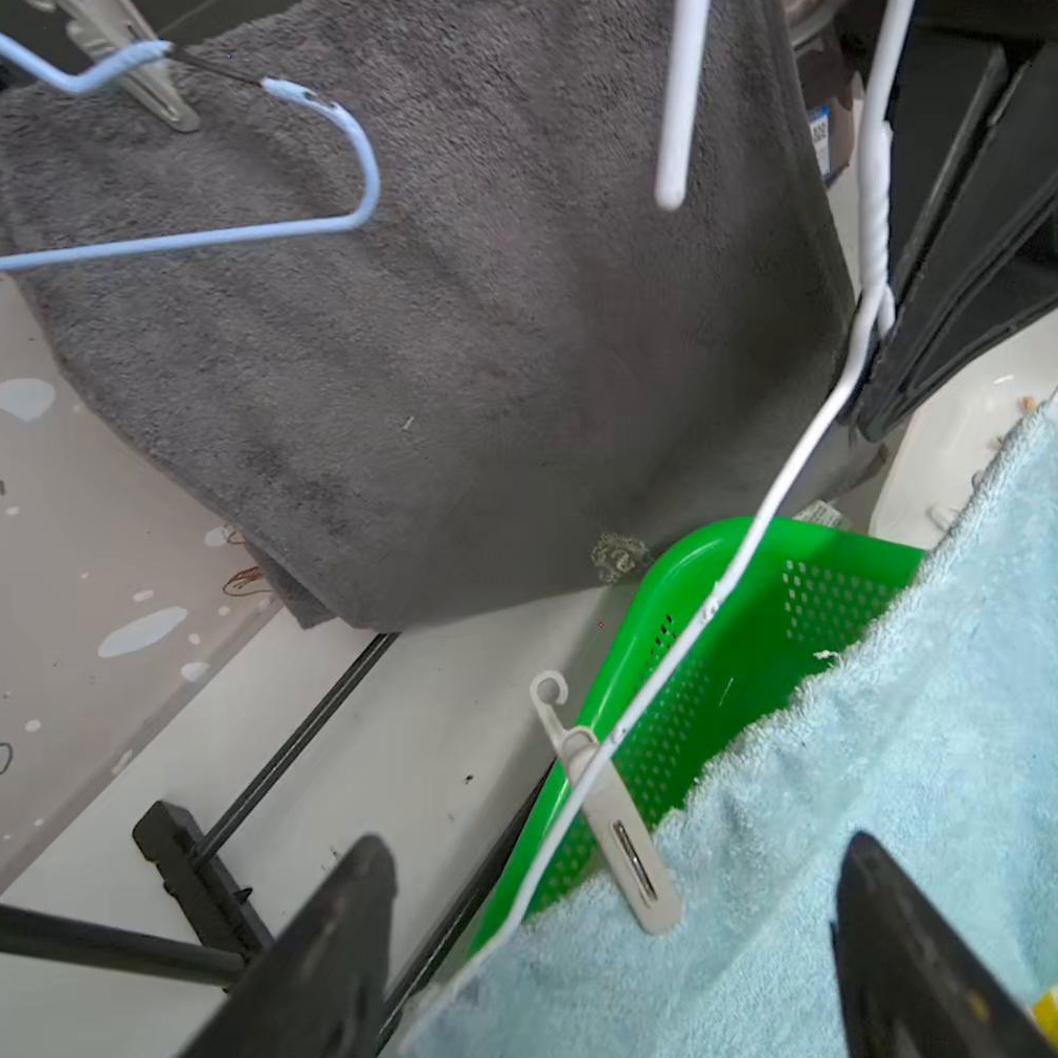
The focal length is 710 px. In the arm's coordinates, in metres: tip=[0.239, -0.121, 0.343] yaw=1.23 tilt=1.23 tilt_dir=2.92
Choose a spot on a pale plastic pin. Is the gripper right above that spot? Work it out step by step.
Pale plastic pin: at (614, 831)
Where the gripper would land: (805, 1035)
Gap right in the picture ≈ -0.033 m
Gap up in the picture ≈ 0.035 m
Picture right, in the arm's axes = (cos(yaw), sin(yaw)) = (cos(1.23), sin(1.23)) = (0.334, 0.942)
Picture up, in the arm's axes = (-sin(yaw), cos(yaw)) = (-0.942, 0.334)
Move = gap right · picture right + gap up · picture up = -0.033 · (0.334, 0.942) + 0.035 · (-0.942, 0.334) = (-0.044, -0.019) m
Goal = tip + move = (0.239, -0.121) + (-0.044, -0.019) = (0.195, -0.140) m
Distance to move = √((-0.044)² + (-0.019)²) = 0.048 m
Lined up (within 0.02 m)? 0.048 ≥ 0.02, so no
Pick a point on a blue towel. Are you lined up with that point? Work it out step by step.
Blue towel: at (967, 770)
Where the gripper would land: (805, 1035)
Gap right in the picture ≈ 0.072 m
Gap up in the picture ≈ 0.068 m
Picture right, in the arm's axes = (cos(yaw), sin(yaw)) = (cos(1.23), sin(1.23)) = (0.334, 0.942)
Picture up, in the arm's axes = (-sin(yaw), cos(yaw)) = (-0.942, 0.334)
Move = gap right · picture right + gap up · picture up = 0.072 · (0.334, 0.942) + 0.068 · (-0.942, 0.334) = (-0.040, 0.091) m
Goal = tip + move = (0.239, -0.121) + (-0.040, 0.091) = (0.199, -0.030) m
Distance to move = √((-0.040)² + 0.091²) = 0.099 m
Lined up (within 0.02 m)? 0.099 ≥ 0.02, so no
